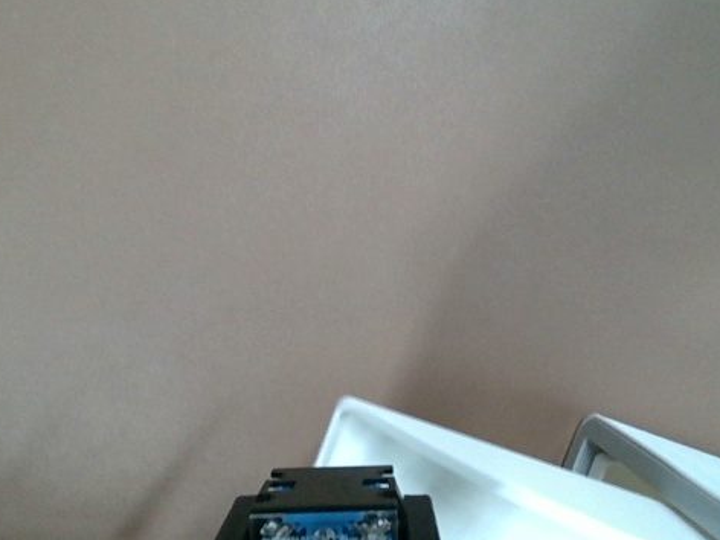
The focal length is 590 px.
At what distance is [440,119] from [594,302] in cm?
11.8

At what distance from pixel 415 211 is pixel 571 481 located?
142 mm

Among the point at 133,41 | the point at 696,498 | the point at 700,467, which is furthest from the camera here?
the point at 133,41

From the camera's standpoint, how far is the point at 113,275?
28.7 centimetres

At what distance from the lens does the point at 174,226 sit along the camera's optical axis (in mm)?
286

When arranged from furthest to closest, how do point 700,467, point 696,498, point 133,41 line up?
point 133,41
point 700,467
point 696,498

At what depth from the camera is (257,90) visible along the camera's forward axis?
0.28 m

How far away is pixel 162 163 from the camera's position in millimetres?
284

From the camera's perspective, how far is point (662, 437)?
0.977 ft

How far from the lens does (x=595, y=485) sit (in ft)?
0.68

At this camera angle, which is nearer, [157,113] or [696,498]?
[696,498]

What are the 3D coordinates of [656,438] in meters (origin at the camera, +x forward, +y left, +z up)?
(0.286, -0.148, -0.084)

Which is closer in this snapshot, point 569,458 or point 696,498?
point 696,498

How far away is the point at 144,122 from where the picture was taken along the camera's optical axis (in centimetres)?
28.3

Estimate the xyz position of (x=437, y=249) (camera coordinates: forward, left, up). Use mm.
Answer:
(289, -38, 10)

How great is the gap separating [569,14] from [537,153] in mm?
66

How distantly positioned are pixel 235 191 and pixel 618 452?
21.3cm

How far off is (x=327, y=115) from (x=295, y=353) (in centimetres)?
11.5

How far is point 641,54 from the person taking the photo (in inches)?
11.23

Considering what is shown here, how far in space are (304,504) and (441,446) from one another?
0.240ft

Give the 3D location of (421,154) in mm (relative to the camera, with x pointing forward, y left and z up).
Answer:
(287, -30, 55)

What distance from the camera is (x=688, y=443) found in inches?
11.73
